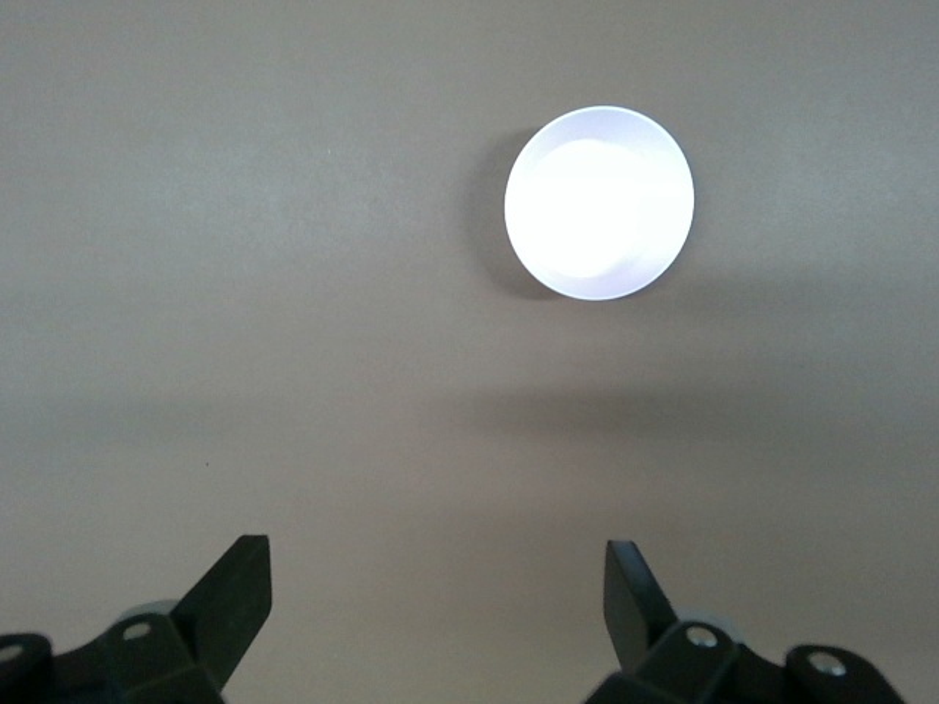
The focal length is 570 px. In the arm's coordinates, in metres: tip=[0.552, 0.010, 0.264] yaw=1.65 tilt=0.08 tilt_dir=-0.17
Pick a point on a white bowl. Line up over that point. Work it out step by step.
White bowl: at (602, 189)
Where the gripper would land: (467, 384)
Error right in the picture ≈ 0.097 m
Error up in the picture ≈ 0.139 m
Picture right, in the arm's axes = (cos(yaw), sin(yaw)) = (cos(1.65), sin(1.65)) = (-0.079, 0.997)
Picture up, in the arm's axes = (-sin(yaw), cos(yaw)) = (-0.997, -0.079)
Move = error right * picture right + error up * picture up = 0.097 * (-0.079, 0.997) + 0.139 * (-0.997, -0.079) = (-0.146, 0.086) m
Goal = tip + move = (0.552, 0.010) + (-0.146, 0.086) = (0.406, 0.096) m
Distance to move = sqrt((-0.146)^2 + 0.086^2) = 0.169 m
Lined up to begin with (within 0.02 m)? 0.169 >= 0.02, so no
